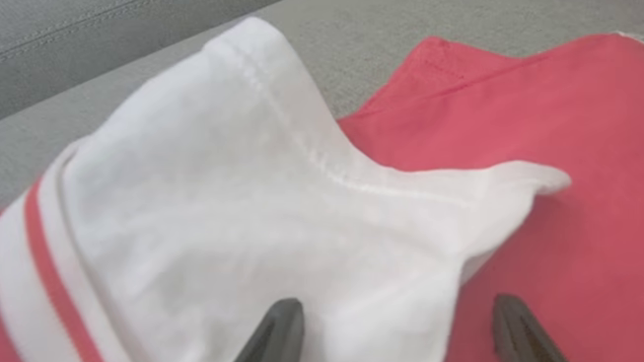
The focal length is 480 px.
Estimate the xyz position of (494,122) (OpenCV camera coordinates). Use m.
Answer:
(0.055, -0.019, 0.154)

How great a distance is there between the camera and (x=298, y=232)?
0.383ft

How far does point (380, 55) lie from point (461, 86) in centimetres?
7.9

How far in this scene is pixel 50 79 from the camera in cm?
44.0

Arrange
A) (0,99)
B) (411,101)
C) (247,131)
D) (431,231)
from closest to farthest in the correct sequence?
(431,231), (247,131), (411,101), (0,99)

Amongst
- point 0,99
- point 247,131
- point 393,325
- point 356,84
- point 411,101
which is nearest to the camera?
point 393,325

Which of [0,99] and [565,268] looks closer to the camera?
[565,268]

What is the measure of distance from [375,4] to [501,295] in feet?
0.789

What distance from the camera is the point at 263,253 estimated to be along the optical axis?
11.1 cm

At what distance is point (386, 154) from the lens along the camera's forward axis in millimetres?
153

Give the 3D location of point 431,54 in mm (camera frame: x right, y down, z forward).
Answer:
(46, -52, 206)

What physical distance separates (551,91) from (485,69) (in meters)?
0.039

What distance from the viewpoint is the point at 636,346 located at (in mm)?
93

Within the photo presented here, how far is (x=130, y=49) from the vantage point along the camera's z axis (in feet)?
1.545

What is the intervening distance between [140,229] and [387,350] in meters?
0.061

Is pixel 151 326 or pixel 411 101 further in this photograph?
pixel 411 101

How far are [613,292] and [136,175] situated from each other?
0.382 feet

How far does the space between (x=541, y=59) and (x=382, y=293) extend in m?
0.114

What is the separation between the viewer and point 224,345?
0.097m

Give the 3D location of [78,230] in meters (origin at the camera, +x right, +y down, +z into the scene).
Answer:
(-0.052, 0.011, 0.111)

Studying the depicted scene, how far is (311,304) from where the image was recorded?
0.345 feet

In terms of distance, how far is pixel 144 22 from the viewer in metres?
0.476

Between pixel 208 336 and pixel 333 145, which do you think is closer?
pixel 208 336
